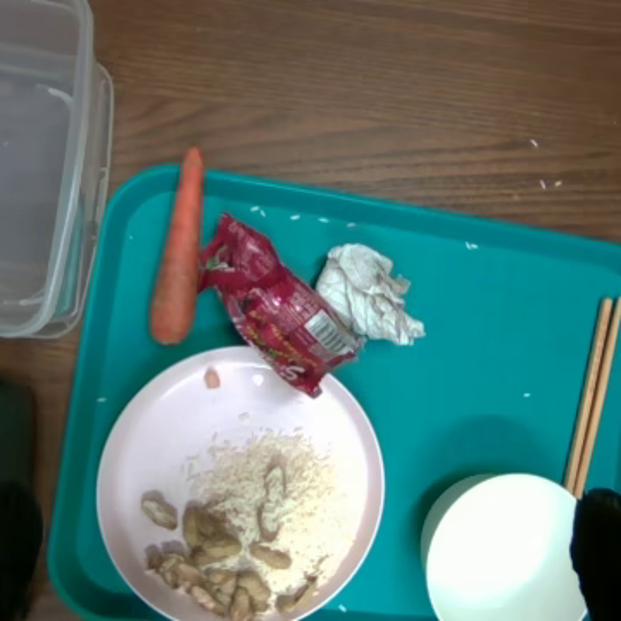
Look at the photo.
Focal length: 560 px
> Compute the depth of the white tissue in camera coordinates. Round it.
14 inches.
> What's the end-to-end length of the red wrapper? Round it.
5 inches.
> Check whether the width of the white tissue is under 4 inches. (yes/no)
Yes.
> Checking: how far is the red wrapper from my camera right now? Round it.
15 inches.
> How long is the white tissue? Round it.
3 inches.
